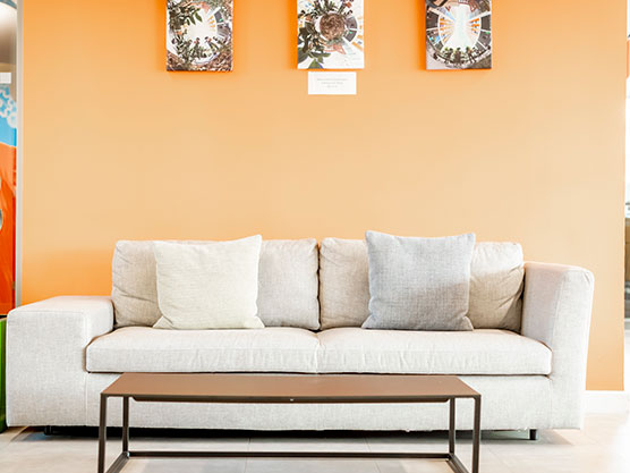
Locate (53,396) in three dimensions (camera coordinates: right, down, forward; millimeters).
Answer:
(-1130, 691, 2976)

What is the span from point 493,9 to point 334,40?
2.96 feet

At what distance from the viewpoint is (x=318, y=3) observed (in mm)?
3776

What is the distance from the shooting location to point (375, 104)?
3.82 meters

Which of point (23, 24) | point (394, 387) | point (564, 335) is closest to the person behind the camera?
point (394, 387)

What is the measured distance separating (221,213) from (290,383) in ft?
5.23

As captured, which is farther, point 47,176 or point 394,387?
point 47,176

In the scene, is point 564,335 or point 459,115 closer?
point 564,335

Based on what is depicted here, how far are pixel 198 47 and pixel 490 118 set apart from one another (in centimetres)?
166

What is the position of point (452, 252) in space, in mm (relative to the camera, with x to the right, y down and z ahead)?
(675, 78, 3368)

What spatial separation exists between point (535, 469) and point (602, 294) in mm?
1426

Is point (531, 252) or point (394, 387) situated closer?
point (394, 387)

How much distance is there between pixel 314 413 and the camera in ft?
9.66

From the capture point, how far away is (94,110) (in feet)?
12.5

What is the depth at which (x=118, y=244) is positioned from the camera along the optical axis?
358cm

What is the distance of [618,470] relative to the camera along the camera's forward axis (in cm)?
267

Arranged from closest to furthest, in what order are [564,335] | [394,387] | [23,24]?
[394,387] → [564,335] → [23,24]

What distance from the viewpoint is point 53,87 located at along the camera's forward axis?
3795mm

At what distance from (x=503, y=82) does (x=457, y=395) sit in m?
2.15

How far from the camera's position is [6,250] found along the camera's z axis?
388cm

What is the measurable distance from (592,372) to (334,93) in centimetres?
209

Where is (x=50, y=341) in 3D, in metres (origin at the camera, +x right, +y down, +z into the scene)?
(-1.15, 0.46, 2.98)

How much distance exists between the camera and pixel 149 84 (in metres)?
3.81
